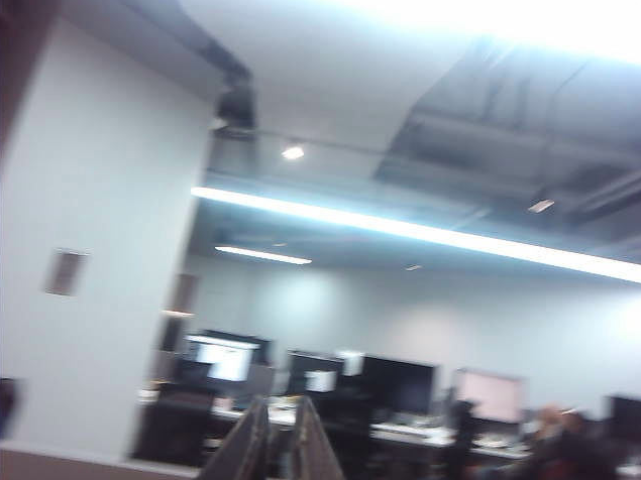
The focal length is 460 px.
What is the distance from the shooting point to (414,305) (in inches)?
219.43

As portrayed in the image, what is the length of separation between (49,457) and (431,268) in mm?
5278

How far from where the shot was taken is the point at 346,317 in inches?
224.36

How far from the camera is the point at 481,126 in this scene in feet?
10.15

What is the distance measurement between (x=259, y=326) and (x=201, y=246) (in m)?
1.24

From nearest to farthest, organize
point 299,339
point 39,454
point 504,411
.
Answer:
point 39,454, point 504,411, point 299,339

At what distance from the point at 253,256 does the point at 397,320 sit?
6.540 feet

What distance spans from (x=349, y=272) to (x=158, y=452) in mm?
3795

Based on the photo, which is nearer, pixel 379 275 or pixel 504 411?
pixel 504 411

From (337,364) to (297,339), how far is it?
178.9 cm

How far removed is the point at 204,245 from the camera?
579.8 cm

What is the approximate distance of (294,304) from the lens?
228.33 inches

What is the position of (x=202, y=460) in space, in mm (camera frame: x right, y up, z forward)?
(-635, -1187, 2498)

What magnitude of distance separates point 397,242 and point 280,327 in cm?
188.8

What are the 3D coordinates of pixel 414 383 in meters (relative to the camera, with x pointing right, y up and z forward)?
(0.803, -1.231, 3.935)

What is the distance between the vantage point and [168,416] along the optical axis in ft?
8.27

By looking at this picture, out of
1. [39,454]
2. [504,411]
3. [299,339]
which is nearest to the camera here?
[39,454]

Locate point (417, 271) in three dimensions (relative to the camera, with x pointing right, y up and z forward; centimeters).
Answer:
(122.4, -40.2, 577.9)

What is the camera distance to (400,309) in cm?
559.8

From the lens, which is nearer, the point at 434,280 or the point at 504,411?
the point at 504,411

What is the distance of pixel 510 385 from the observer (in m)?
4.10

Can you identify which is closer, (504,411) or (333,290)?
(504,411)

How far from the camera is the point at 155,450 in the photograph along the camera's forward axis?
2.46 meters
